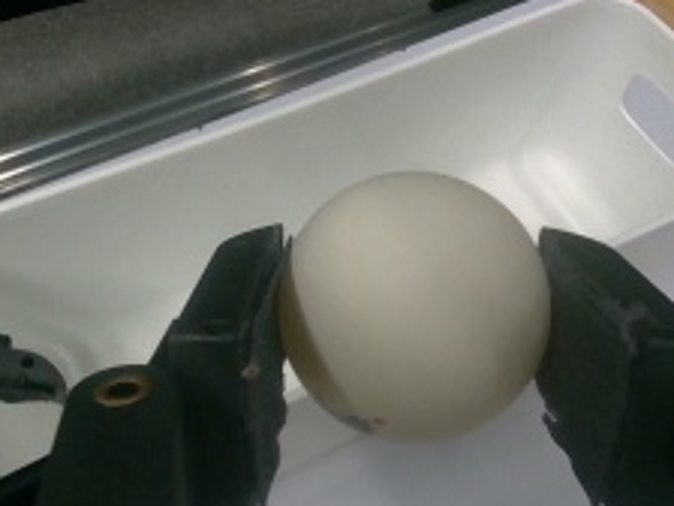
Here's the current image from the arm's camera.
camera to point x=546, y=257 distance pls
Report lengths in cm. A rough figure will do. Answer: 10 cm or so.
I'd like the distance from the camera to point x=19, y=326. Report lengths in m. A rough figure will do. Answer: Close to 0.24 m.
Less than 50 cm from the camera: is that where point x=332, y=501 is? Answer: yep
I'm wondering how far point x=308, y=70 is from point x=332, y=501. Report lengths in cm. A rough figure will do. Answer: roughly 113 cm
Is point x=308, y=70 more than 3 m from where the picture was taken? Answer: nope
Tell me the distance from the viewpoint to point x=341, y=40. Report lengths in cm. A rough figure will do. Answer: 130 cm.
